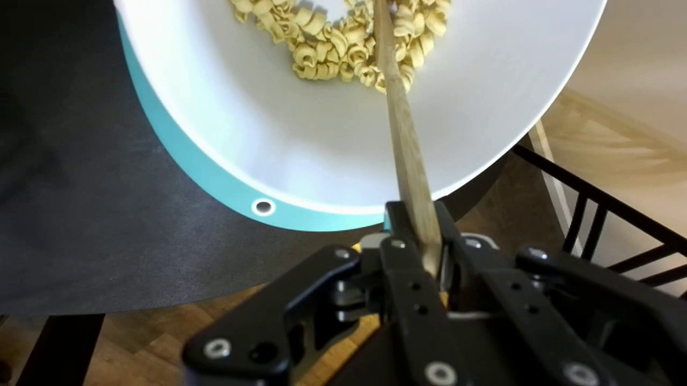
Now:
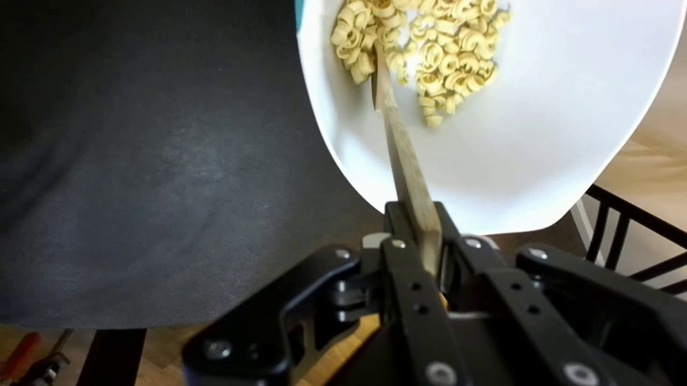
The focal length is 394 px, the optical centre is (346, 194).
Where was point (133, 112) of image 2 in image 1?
[54, 74]
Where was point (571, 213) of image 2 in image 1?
[551, 202]
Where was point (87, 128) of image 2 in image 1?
out of view
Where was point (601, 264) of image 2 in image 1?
[578, 253]
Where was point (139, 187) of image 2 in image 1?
[67, 161]
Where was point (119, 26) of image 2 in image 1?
out of view
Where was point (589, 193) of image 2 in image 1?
[568, 183]
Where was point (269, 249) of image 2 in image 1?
[219, 232]
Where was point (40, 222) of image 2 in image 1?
out of view
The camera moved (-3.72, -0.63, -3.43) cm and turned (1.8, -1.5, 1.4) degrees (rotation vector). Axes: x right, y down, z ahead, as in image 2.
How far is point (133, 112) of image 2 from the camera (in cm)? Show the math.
Same point in image 1: (54, 74)
Lens distortion: small
With the camera's turn undone = (54, 74) rotated by (-1.8, 1.5, -1.4) degrees = (69, 96)
Parallax in x = 69 - 133 = -64 px
Pixels from centre = 69 - 346 = -277 px
Depth = (focal length * move right - pixels from centre * move ahead) / parallax = (394 * (-3.72) - (-277) * (-3.43)) / (-64) = (-1465.68 - 950.11) / (-64) = -2415.79 / (-64) = 37.7 cm
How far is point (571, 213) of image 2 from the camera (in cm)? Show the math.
Same point in image 1: (551, 202)
Lens distortion: small
With the camera's turn undone = (551, 202) rotated by (-1.8, 1.5, -1.4) degrees = (565, 209)
Parallax in x = 565 - 571 = -6 px, too small to triangulate
Estimated depth ≈ 175.6 cm
